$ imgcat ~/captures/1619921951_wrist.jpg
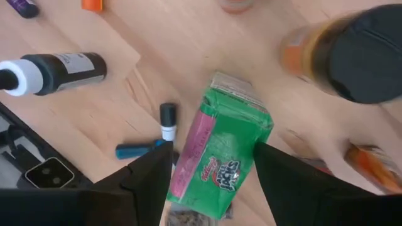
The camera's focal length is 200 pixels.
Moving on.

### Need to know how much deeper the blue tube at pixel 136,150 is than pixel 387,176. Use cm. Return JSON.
{"answer_cm": 8.7}

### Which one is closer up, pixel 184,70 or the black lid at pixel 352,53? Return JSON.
{"answer": "black lid at pixel 352,53"}

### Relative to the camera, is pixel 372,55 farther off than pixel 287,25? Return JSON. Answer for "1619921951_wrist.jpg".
{"answer": false}

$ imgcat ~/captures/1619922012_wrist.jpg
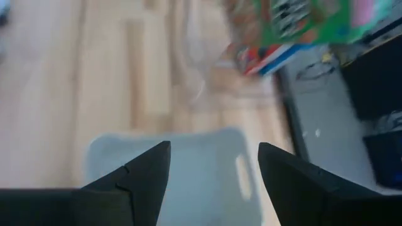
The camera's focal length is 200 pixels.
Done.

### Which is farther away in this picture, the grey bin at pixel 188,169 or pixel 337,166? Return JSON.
{"answer": "pixel 337,166"}

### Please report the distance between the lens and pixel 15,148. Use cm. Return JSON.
{"answer_cm": 23.9}

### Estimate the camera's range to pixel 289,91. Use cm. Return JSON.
{"answer_cm": 44.4}

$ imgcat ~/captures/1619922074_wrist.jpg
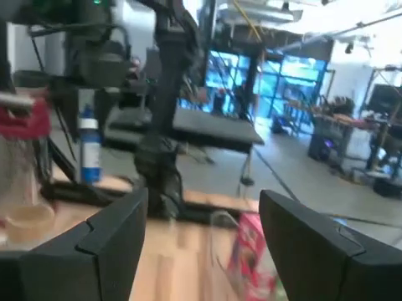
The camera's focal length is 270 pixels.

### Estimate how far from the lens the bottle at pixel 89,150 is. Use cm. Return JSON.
{"answer_cm": 38.3}

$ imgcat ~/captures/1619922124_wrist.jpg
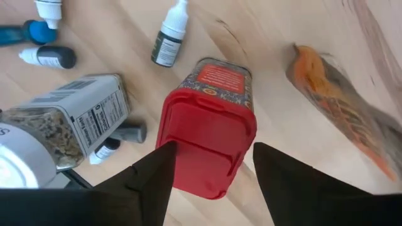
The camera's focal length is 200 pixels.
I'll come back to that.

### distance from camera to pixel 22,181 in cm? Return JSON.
{"answer_cm": 10.5}

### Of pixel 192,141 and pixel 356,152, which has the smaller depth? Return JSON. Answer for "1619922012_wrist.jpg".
{"answer": "pixel 192,141"}

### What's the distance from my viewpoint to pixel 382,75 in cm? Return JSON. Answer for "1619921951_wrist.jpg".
{"answer_cm": 9.0}

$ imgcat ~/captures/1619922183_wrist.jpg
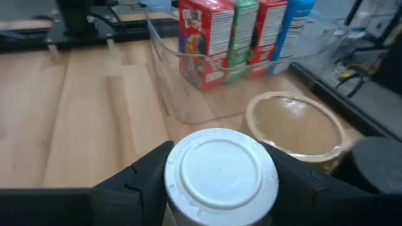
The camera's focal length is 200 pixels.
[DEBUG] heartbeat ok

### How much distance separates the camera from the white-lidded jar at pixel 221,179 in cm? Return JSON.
{"answer_cm": 7.8}

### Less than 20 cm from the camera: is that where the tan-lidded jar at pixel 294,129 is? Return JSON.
{"answer": true}

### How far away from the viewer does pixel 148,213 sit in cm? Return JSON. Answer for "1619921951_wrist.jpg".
{"answer_cm": 7.0}

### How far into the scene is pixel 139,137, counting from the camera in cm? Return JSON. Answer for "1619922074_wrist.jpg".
{"answer_cm": 106.7}

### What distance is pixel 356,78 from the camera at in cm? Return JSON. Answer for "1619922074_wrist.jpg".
{"answer_cm": 464.1}

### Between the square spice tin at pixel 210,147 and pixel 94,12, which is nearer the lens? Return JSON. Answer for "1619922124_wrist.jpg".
{"answer": "square spice tin at pixel 210,147"}

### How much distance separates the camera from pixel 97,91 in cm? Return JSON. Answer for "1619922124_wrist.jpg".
{"answer_cm": 15.6}

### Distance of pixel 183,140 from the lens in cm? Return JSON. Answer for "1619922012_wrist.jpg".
{"answer_cm": 31.1}

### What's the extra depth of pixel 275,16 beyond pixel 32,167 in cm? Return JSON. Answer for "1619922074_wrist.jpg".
{"answer_cm": 401.1}

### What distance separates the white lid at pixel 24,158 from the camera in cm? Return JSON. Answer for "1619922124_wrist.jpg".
{"answer_cm": 10.2}

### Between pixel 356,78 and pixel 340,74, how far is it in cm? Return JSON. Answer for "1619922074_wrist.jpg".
{"answer_cm": 24.7}

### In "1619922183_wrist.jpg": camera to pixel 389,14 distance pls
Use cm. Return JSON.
{"answer_cm": 231.2}

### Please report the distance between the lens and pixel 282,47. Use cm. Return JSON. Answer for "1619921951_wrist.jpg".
{"answer_cm": 18.6}

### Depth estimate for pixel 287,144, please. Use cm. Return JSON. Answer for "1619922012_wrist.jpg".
{"answer_cm": 41.3}

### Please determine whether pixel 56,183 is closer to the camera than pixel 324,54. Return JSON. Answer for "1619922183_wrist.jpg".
{"answer": true}

